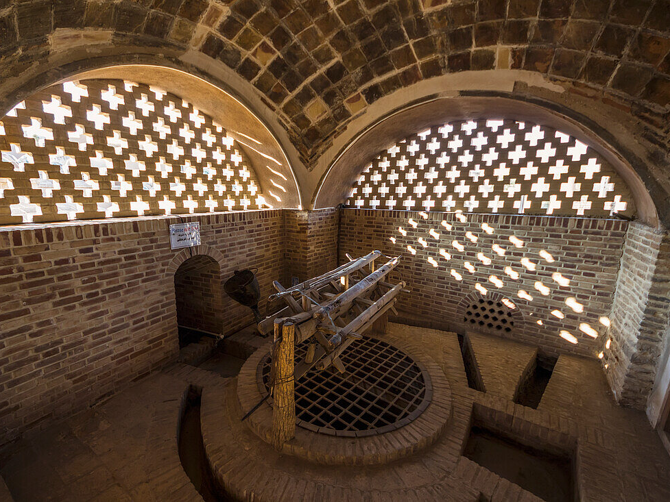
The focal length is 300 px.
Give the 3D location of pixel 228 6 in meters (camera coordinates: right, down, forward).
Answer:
(-1.13, -2.58, 3.06)

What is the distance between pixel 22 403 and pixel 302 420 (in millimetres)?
2784

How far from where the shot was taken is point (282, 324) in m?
2.53

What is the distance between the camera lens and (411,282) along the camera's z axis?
623 cm

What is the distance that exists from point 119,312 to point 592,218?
6677 millimetres

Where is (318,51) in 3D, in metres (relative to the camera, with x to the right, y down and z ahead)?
(-0.22, -2.52, 3.73)

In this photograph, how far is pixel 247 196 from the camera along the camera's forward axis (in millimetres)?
6014

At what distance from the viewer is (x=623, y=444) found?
10.4 ft

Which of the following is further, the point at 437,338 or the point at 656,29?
the point at 437,338

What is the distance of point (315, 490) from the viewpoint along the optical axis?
2471mm

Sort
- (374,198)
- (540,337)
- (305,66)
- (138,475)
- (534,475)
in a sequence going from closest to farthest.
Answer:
(138,475)
(534,475)
(305,66)
(540,337)
(374,198)

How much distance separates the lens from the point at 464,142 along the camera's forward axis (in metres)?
5.45

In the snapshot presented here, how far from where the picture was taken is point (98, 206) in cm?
364

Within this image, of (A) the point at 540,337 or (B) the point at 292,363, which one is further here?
(A) the point at 540,337

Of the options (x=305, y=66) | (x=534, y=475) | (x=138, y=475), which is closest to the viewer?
(x=138, y=475)

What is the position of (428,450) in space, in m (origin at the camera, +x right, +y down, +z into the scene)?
(0.91, 1.96, 2.96)

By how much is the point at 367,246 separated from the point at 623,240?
407 cm

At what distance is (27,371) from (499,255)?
21.5 ft

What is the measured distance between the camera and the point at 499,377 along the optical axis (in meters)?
4.21

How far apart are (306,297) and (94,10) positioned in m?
3.12

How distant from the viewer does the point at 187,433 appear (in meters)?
3.51

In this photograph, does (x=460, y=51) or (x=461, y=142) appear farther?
(x=461, y=142)

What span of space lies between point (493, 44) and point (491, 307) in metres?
4.11
